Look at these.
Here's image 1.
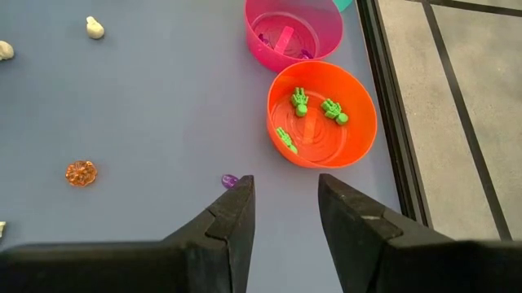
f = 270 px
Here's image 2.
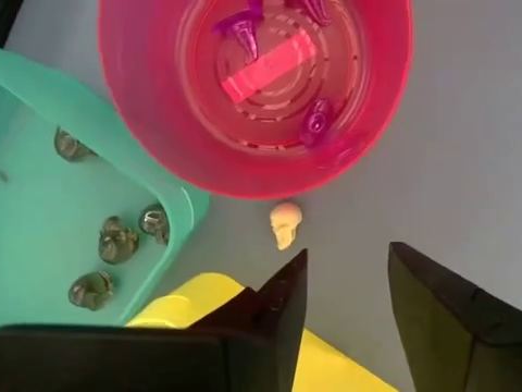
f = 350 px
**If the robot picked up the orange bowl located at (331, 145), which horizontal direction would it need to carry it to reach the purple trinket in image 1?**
Left

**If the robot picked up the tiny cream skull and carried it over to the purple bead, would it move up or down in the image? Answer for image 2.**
Up

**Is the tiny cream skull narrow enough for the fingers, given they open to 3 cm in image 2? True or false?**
True

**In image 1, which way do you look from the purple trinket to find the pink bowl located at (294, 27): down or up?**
Up

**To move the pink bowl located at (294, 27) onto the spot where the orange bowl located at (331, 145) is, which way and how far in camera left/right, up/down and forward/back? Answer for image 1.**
3.7 cm right / 15.5 cm down / 4.4 cm back

